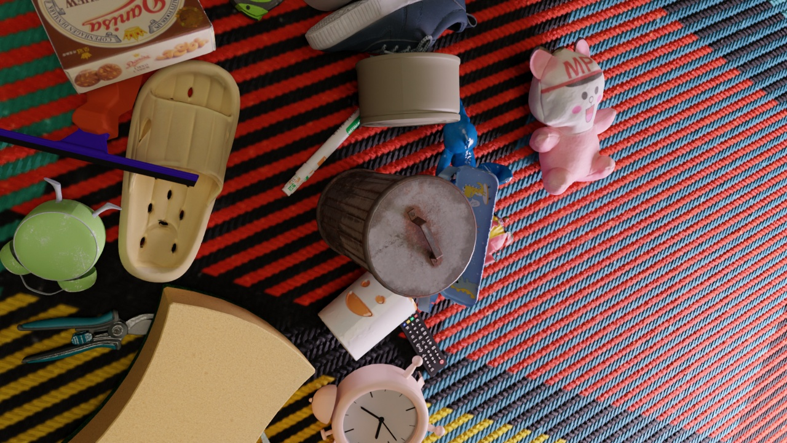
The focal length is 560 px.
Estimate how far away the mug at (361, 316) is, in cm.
74.2
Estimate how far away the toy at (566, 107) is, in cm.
82.3
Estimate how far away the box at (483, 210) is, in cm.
75.2
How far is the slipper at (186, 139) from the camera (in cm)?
62.6
